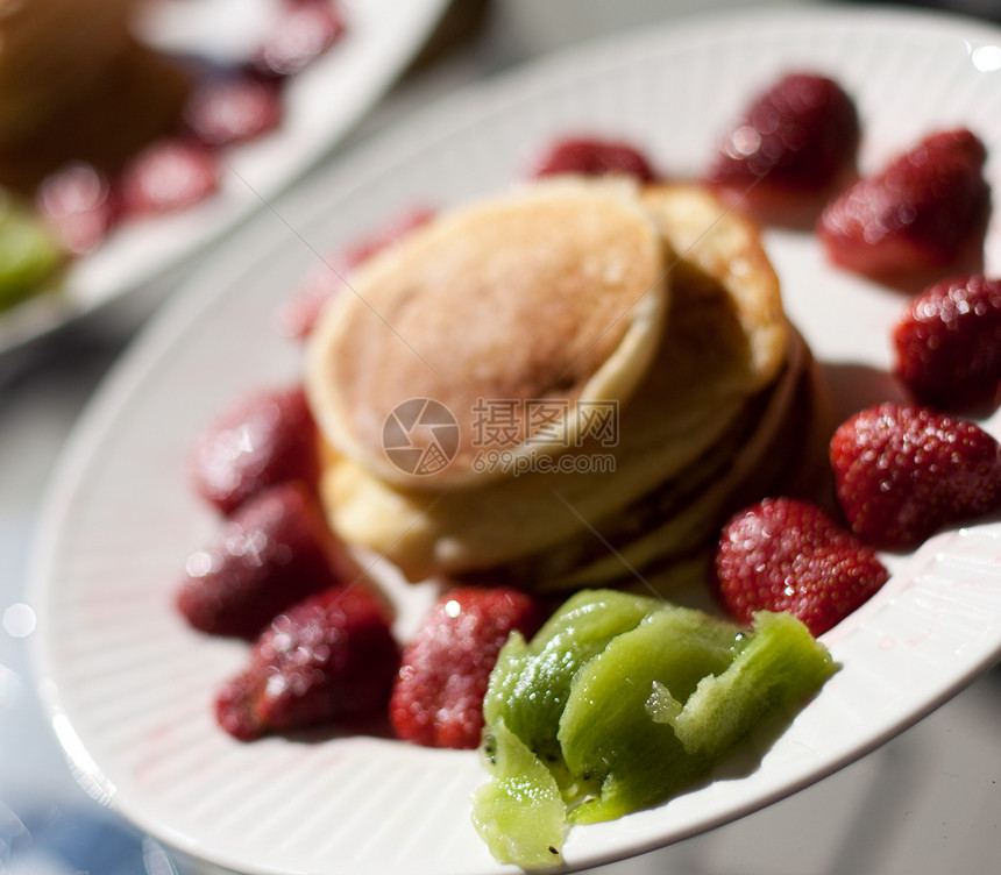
**Question:** Please report the distance between the lens and the surface at [6, 681].
**Answer:** The camera is 13.6 inches from the surface at [6, 681].

**Question:** How far is the stack of pancake seen at [558, 388] from where the picture was taken?
**Answer:** That's 10.9 inches.

**Question:** is the whole red strawberry seen at [263, 563] further away than 8.2 inches from cam
Yes or no?
**Answer:** yes

